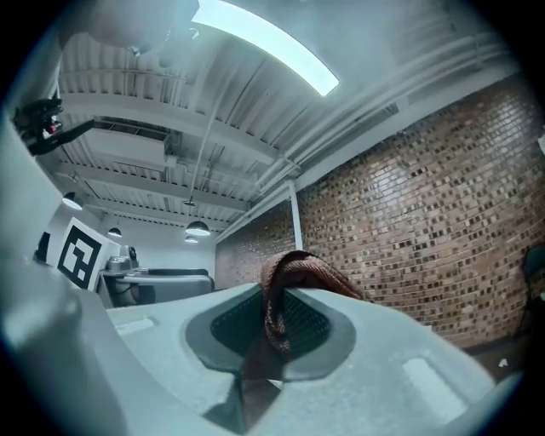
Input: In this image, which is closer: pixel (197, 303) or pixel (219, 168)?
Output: pixel (197, 303)
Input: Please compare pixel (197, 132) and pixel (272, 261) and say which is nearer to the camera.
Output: pixel (272, 261)
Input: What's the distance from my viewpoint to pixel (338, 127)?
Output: 1.21 m
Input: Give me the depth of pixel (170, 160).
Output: 1.49 m
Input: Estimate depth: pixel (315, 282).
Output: 0.09 m
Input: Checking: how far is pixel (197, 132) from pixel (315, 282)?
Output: 1.84 m
